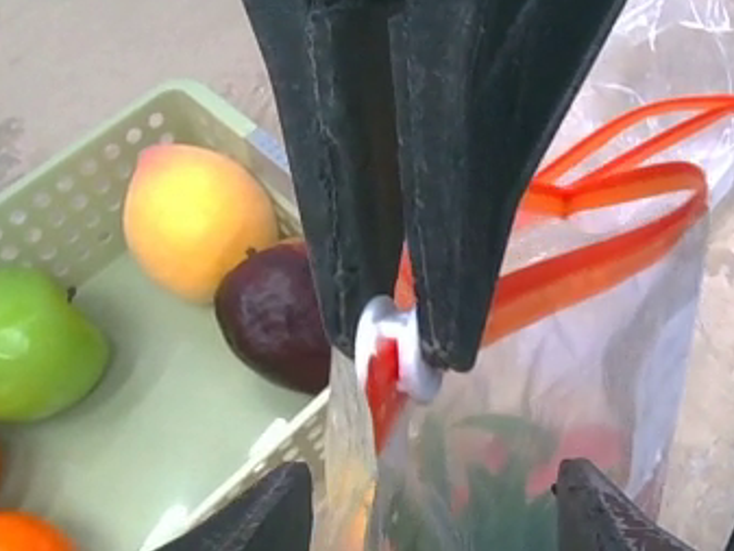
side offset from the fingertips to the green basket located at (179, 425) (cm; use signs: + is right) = -14.9
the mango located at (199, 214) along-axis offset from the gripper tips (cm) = 24.9
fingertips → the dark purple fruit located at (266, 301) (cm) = 27.7
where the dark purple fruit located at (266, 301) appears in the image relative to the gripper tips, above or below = above
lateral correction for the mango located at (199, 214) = left
